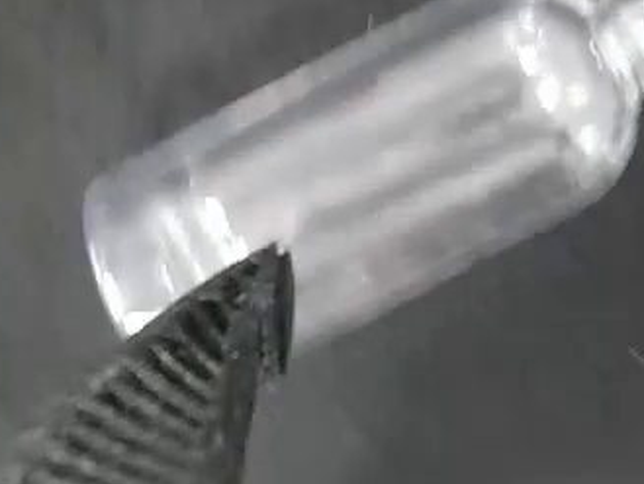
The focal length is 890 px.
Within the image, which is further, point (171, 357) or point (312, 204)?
point (312, 204)

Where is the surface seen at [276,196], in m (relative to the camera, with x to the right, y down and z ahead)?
(-0.009, -0.009, 0.179)

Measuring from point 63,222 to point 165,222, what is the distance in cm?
2.2

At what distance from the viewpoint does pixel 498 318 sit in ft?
0.611

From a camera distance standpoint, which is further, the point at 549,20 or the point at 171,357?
the point at 549,20

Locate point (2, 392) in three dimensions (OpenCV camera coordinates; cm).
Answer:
(-7.0, 3.3, 20.4)

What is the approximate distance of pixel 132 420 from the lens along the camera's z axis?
0.102 meters

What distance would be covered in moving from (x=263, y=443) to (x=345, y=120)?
0.076 meters

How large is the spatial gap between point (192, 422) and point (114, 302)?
0.305ft

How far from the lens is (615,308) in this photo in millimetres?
183

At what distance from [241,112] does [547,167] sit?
0.061 meters

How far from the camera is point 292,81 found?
0.568ft

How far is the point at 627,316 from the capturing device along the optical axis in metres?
0.183

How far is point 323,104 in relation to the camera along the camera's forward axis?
0.173 metres

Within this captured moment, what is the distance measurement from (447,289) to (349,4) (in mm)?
62

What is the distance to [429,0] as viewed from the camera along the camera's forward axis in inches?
6.50

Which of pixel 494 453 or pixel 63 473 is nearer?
pixel 63 473

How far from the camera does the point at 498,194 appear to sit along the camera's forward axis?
17.4cm

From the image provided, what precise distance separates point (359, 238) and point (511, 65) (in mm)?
46

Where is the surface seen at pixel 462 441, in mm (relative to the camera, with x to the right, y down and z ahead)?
(31, 43, 197)

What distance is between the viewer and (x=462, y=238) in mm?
180
